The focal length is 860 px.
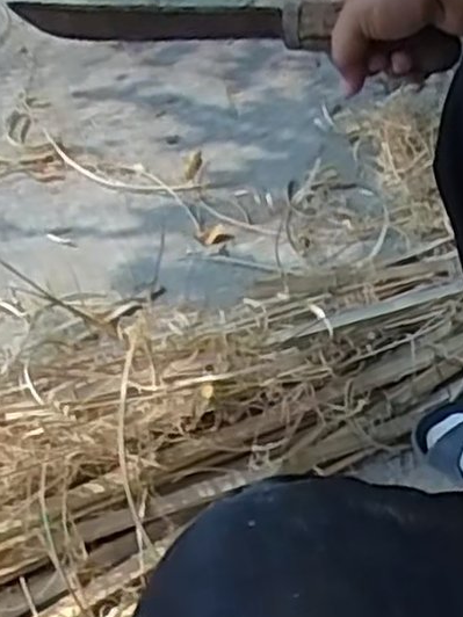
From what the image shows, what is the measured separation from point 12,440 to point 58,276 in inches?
19.12

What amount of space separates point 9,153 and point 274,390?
0.75 m

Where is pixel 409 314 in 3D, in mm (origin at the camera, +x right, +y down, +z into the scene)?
(195, 7, 933)

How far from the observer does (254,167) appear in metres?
1.31

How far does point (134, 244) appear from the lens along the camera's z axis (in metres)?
1.22

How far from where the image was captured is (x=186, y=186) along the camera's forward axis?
4.300 feet

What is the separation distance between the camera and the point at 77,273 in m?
1.21

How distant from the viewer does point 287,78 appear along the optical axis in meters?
1.50

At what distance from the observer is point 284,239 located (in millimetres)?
1168

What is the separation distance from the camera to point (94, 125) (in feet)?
4.78

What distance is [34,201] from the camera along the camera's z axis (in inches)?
52.24

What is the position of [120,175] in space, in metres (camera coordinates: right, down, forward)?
(-0.156, -0.186, 1.343)

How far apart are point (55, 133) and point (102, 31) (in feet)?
2.54

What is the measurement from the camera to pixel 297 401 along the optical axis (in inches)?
33.38

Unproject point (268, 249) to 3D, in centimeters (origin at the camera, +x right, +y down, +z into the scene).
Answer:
(5.2, -7.4, 117.0)

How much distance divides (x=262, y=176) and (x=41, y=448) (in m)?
0.65
